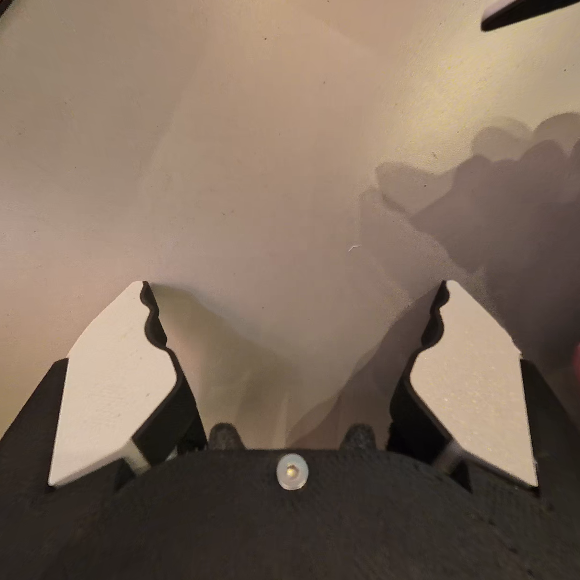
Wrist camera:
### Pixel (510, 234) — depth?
0.133 m.

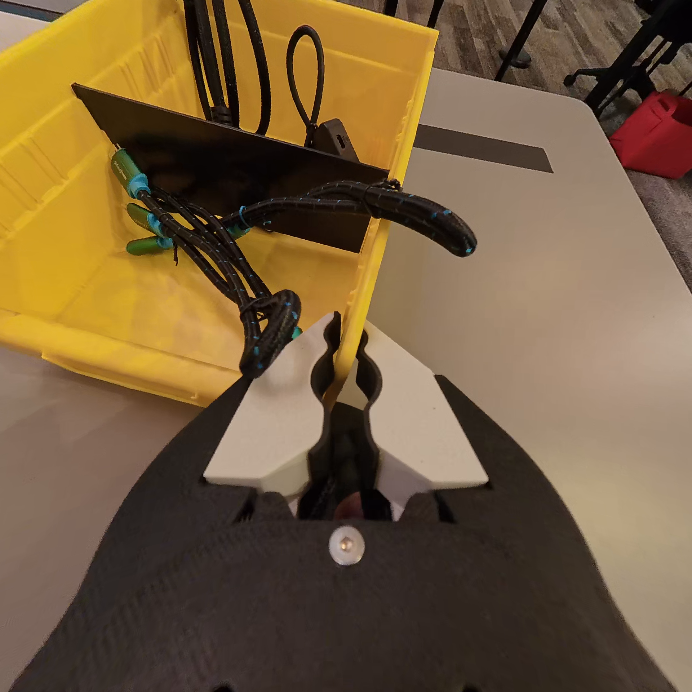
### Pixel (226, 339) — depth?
0.209 m.

